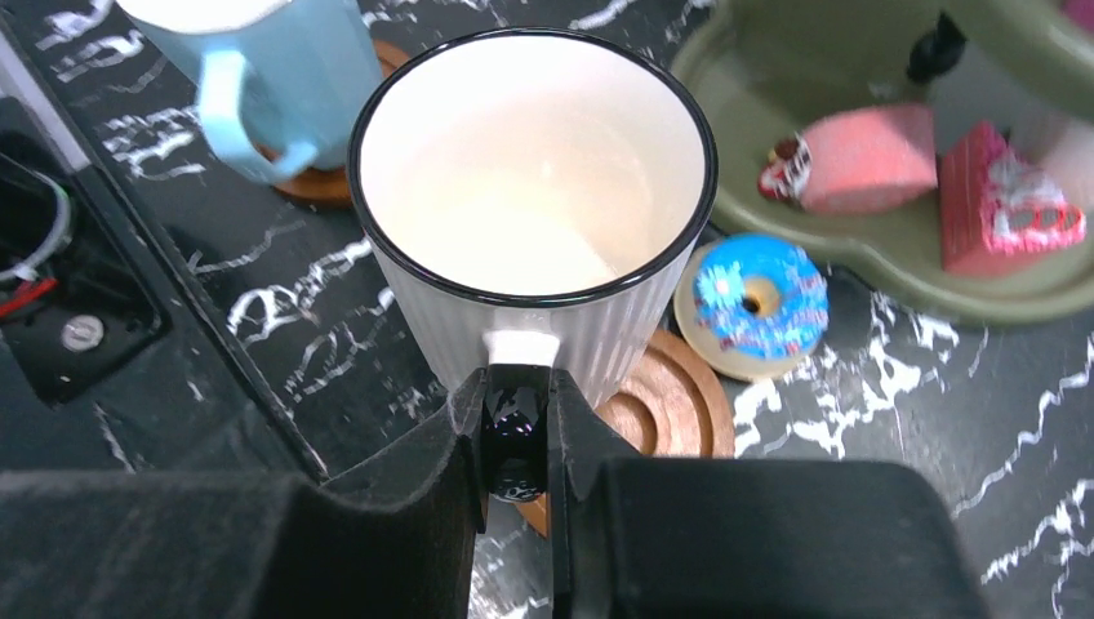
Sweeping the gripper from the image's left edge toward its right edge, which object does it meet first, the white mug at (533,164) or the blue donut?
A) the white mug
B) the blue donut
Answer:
A
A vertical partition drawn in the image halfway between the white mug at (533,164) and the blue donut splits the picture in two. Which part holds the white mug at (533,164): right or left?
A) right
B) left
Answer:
B
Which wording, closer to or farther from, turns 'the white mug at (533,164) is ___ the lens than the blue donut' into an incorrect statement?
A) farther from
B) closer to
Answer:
A
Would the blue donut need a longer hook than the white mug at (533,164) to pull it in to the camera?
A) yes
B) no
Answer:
A
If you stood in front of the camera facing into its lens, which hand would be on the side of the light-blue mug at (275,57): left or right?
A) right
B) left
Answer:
A
